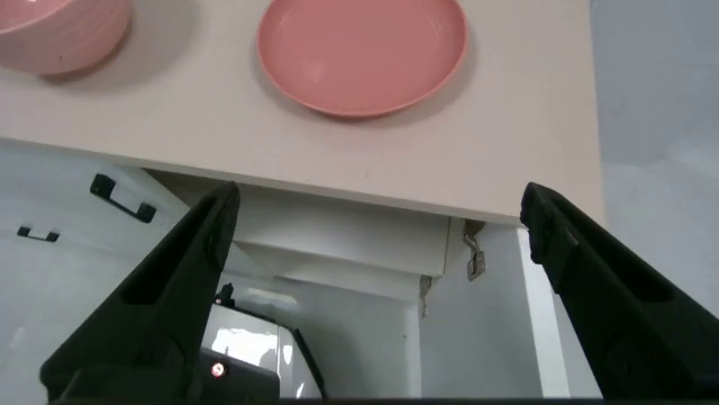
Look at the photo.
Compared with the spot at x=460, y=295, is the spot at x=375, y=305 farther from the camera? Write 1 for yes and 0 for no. 1
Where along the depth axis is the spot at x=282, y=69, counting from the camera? 303 mm
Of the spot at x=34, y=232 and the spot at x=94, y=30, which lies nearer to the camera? the spot at x=94, y=30
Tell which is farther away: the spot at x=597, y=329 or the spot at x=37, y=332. the spot at x=37, y=332
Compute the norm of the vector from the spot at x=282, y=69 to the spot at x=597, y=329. 285 mm
